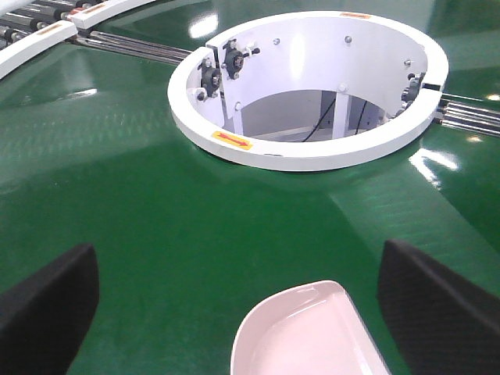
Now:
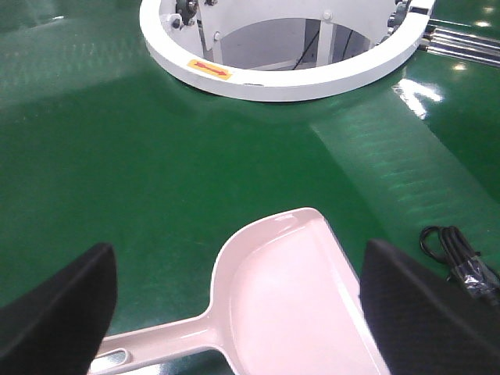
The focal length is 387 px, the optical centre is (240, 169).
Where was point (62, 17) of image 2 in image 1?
[96, 90]
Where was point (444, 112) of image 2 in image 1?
[462, 184]
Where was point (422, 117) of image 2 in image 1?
[440, 189]
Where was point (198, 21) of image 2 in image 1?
[221, 93]
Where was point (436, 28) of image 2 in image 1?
[449, 102]
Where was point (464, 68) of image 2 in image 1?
[479, 141]
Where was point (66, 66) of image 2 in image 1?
[97, 135]
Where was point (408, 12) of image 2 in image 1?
[421, 88]
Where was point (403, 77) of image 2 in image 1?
[420, 149]
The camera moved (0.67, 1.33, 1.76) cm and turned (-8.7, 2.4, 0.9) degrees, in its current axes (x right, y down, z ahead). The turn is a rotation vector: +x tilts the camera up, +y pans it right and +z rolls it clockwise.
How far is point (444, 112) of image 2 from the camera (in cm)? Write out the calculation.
In image 1: (462, 184)
Lens distortion: small
Without the rotation = (462, 184) rotated by (8.7, -2.4, -0.9) degrees = (442, 122)
Shift in y = 122 - 112 = 10 px
Pixels from centre = 122 - 169 = -47 px
Depth = (focal length · move down - pixels from centre · move ahead) / shift = (387 · 1.33 - (-47) · 1.76) / 10 = (514.71 - (-82.72)) / 10 = 597.43 / 10 = 59.7 cm
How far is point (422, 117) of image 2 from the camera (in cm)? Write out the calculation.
In image 1: (440, 189)
Lens distortion: small
Without the rotation = (440, 189) rotated by (8.7, -2.4, -0.9) degrees = (420, 127)
Shift in y = 127 - 117 = 10 px
Pixels from centre = 127 - 169 = -42 px
Depth = (focal length · move down - pixels from centre · move ahead) / shift = (387 · 1.33 - (-42) · 1.76) / 10 = (514.71 - (-73.92)) / 10 = 588.63 / 10 = 58.9 cm
